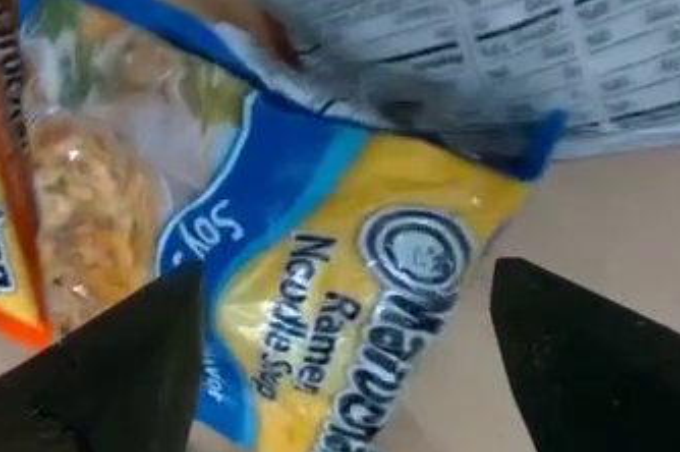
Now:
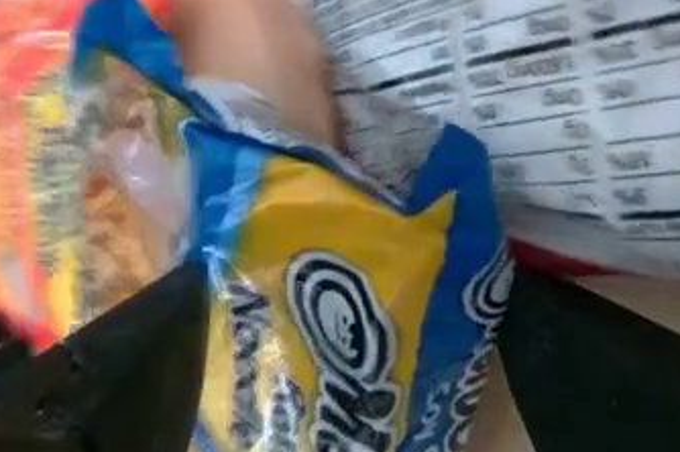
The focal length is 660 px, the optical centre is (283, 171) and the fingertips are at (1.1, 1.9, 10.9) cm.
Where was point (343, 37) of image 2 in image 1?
[332, 22]
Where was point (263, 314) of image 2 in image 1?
[325, 251]
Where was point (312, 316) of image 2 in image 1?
[383, 250]
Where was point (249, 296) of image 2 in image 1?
[315, 240]
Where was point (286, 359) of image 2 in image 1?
[344, 282]
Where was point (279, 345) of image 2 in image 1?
[338, 272]
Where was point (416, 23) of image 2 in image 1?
[413, 8]
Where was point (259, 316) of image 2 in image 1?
[319, 253]
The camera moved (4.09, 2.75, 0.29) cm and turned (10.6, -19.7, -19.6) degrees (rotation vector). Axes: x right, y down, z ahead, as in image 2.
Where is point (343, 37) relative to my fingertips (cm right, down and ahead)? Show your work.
Match in image 1: (332, 22)
Lens distortion: small
Without the rotation = (332, 22) rotated by (-10.6, 19.7, 19.6) degrees = (600, 205)
Parallax in x = 600 − 343 = 257 px
Pixels from centre = 600 − 283 = 317 px
Depth = (focal length × move right − pixels from centre × move ahead) / parallax = (660 × 4.09 − 317 × 0.29) / 257 = (2699.4 − 91.93) / 257 = 2607.47 / 257 = 10.1 cm
Right of the camera = (x − centre x) × depth / focal length = (343 − 283) × 10.1 / 660 = 0.9 cm
Down from the camera = (y − centre y) × depth / focal length = (37 − 171) × 10.1 / 660 = -2.1 cm
From the fingertips = (right, down, depth) − fingertips = (0.9, -2.1, 10.1) − (1.1, 1.9, 10.9) = (-0.2, -4.0, -0.8) cm
Is that point where the fingertips would close? no
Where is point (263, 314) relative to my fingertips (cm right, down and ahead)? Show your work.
Match in image 1: (325, 251)
Lens distortion: small
Without the rotation = (325, 251) rotated by (-10.6, 19.7, 19.6) degrees = (514, 443)
Parallax in x = 514 − 263 = 251 px
Pixels from centre = 514 − 283 = 231 px
Depth = (focal length × move right − pixels from centre × move ahead) / parallax = (660 × 4.09 − 231 × 0.29) / 251 = (2699.4 − 66.99) / 251 = 2632.41 / 251 = 10.5 cm
Right of the camera = (x − centre x) × depth / focal length = (263 − 283) × 10.5 / 660 = -0.3 cm
Down from the camera = (y − centre y) × depth / focal length = (314 − 171) × 10.5 / 660 = 2.3 cm
From the fingertips = (right, down, depth) − fingertips = (-0.3, 2.3, 10.5) − (1.1, 1.9, 10.9) = (-1.4, 0.4, -0.4) cm
Is that point where the fingertips would close? yes
